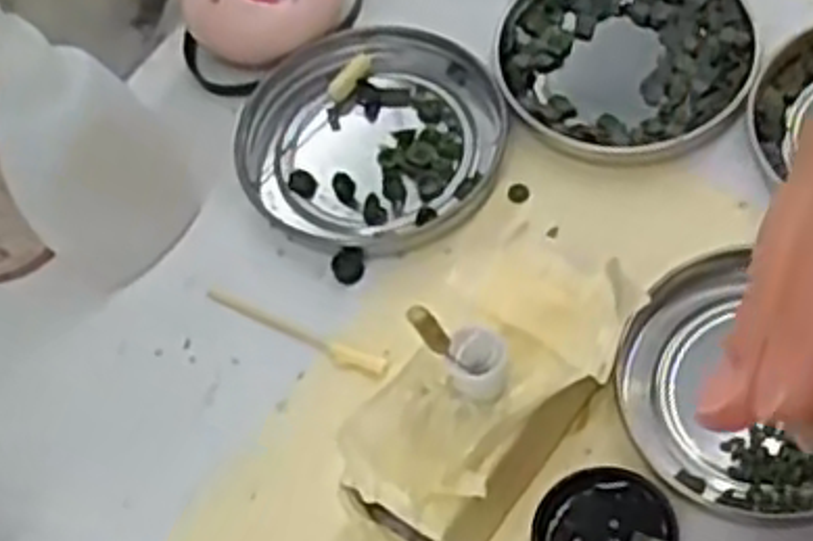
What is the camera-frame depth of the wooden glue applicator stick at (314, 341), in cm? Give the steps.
Opposite edges: (208, 297), (388, 369)
Actual span across the view ≈ 5.4 cm
Span in pixels = √((388 - 208)² + (369 - 297)²) = 194 px
Focal length ≈ 1180 px
Distance from the camera = focal length × actual span / span in pixels = 1180 × 5.4 / 194 = 32.8 cm
